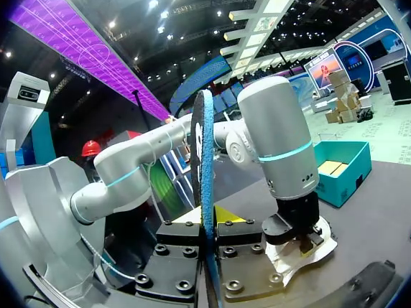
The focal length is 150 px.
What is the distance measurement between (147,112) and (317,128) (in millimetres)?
7789

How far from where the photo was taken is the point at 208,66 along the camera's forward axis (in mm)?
6818

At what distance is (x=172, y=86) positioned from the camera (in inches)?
296.34

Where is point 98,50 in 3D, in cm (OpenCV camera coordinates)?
(-403.4, -383.8, 364.1)

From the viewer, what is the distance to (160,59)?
571.0cm

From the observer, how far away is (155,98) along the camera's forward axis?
7.37 m

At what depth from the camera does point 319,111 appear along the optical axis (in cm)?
522.5

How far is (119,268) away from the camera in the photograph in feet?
6.02

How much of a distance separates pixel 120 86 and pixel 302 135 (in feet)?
25.52

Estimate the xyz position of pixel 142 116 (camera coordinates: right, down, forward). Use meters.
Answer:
(-3.271, -1.965, 7.286)

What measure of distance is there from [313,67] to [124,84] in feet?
30.68

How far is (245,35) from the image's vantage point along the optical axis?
17.899 feet

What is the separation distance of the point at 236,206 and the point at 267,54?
9.10 meters

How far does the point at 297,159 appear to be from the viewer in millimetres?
181

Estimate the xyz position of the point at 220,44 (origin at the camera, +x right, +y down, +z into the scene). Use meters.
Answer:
(0.718, -5.314, 5.966)

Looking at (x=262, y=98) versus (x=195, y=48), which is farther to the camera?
(x=195, y=48)

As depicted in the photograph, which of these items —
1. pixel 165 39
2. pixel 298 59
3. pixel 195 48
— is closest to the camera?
pixel 165 39

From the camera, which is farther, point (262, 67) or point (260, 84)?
point (262, 67)

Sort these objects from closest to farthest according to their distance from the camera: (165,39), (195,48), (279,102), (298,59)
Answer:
(279,102) < (165,39) < (195,48) < (298,59)

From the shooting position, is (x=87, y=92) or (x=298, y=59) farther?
(x=298, y=59)

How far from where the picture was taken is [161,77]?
22.406 feet

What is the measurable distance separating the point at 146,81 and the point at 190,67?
7.738 ft

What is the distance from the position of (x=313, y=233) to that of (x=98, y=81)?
24.942ft
